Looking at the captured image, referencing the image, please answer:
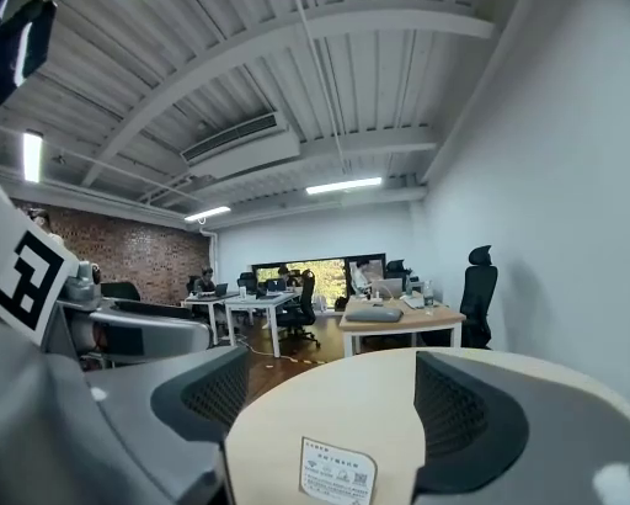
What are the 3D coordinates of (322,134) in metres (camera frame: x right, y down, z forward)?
(0.089, -1.623, 2.349)

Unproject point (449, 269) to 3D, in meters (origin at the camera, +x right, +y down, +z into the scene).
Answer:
(2.024, 0.236, 2.395)

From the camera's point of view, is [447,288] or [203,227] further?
[203,227]

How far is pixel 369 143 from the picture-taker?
7.298ft

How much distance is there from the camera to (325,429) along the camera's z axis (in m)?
0.318

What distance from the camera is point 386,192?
3279 mm

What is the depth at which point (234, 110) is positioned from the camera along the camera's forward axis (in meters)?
1.773

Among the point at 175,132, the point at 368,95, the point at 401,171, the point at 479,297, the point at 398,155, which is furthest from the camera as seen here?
the point at 401,171

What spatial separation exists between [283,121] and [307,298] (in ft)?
7.307

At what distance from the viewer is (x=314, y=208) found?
3.791m

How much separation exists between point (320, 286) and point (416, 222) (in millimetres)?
2607

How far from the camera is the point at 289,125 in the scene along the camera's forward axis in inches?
80.58

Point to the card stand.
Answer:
(337,473)

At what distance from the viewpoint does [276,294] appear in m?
2.776

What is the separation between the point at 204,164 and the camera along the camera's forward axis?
7.277 ft

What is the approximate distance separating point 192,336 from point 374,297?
172.5 centimetres

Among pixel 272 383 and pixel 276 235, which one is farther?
pixel 276 235

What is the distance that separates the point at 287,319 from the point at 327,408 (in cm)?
214.0
